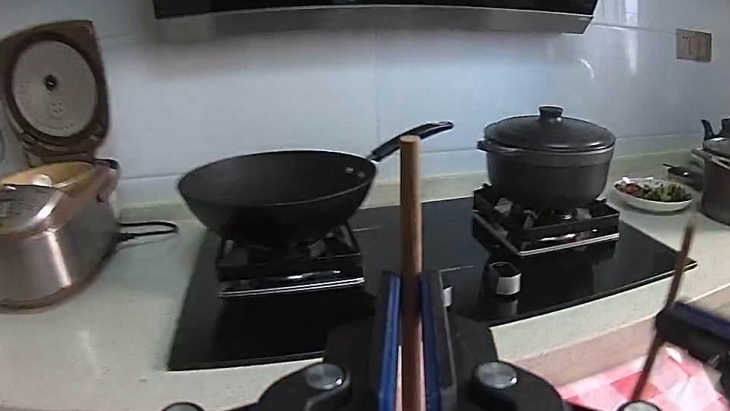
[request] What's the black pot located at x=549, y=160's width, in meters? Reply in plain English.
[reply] Side to side, the width of the black pot located at x=549, y=160 is about 0.226 m.
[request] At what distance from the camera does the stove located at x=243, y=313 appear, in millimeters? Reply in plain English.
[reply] The stove located at x=243, y=313 is at a depth of 579 mm.
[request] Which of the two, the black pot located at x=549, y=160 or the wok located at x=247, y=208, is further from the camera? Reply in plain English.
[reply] Of the black pot located at x=549, y=160 and the wok located at x=247, y=208, the more remote from the camera is the black pot.
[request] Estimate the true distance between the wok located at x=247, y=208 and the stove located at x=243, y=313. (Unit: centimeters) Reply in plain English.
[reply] Measured in 3D, the distance from the wok located at x=247, y=208 to the stove located at x=243, y=313 is 14.6 cm.
